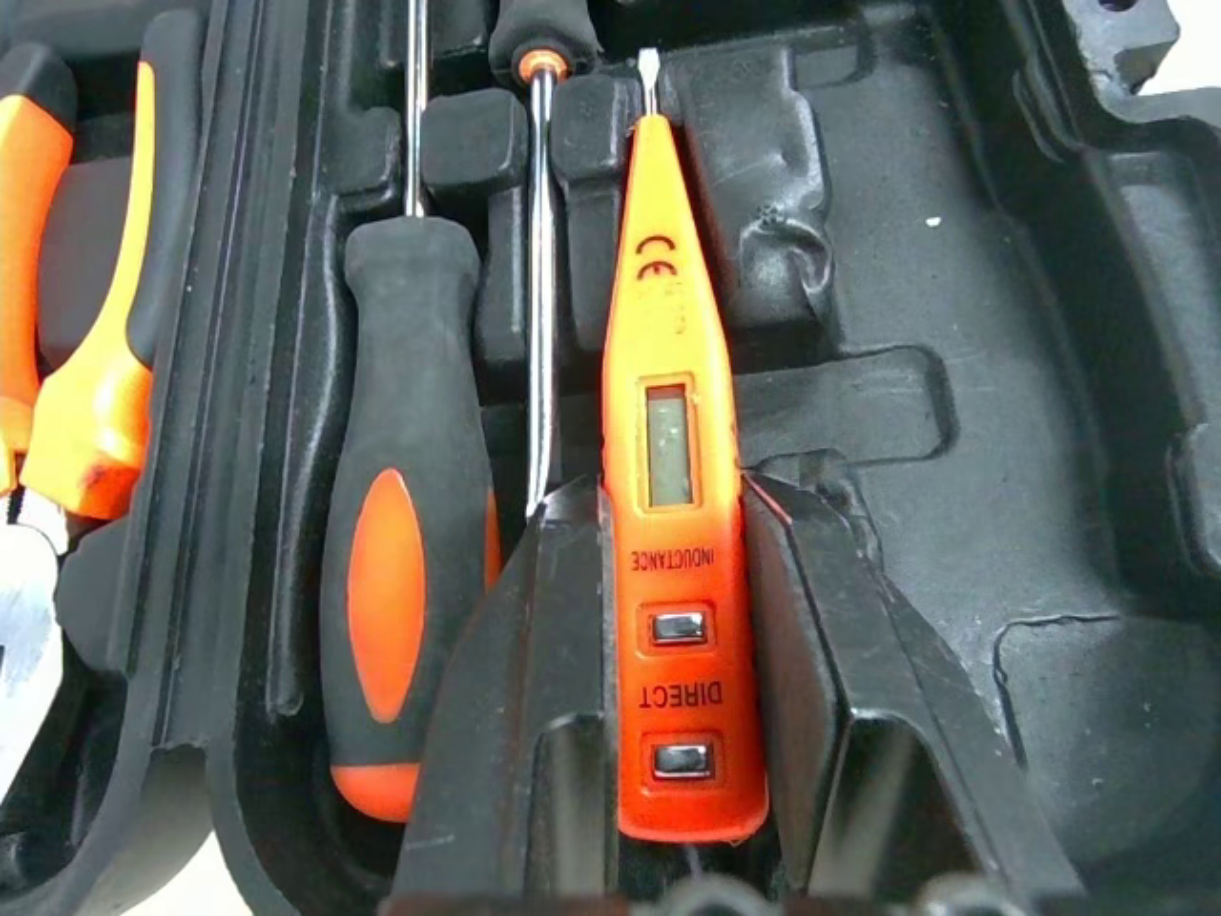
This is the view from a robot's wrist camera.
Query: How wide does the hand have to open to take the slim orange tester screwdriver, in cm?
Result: 1.6 cm
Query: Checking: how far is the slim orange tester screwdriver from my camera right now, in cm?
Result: 9.1 cm
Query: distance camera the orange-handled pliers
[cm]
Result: 11.7 cm
